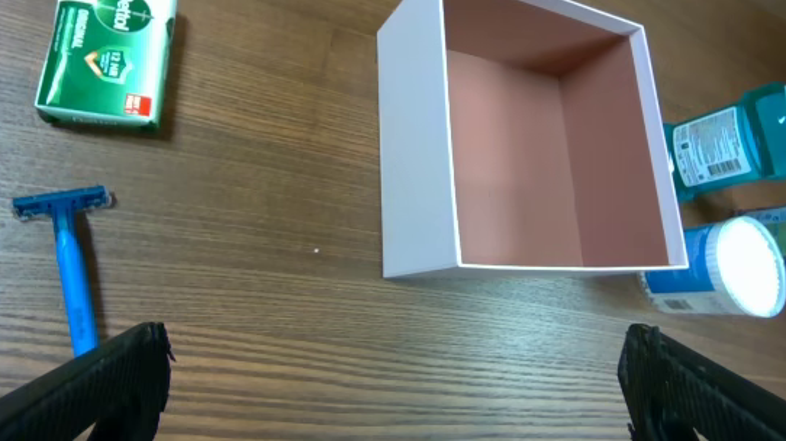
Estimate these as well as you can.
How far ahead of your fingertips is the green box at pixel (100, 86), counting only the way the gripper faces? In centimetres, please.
17.2
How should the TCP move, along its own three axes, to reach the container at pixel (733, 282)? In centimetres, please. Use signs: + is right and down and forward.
(26.1, 15.7, 21.9)
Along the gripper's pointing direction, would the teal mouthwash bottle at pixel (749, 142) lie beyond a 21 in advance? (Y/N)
N
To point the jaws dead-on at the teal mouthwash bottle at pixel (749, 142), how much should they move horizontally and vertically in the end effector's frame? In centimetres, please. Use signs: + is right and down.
(28.9, 6.8)
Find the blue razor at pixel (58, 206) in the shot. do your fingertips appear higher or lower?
lower
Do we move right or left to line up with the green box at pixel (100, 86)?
left
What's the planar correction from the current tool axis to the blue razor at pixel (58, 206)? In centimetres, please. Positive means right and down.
(-17.0, 4.3)
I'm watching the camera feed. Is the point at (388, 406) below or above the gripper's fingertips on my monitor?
below
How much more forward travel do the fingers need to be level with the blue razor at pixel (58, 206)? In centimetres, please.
13.5
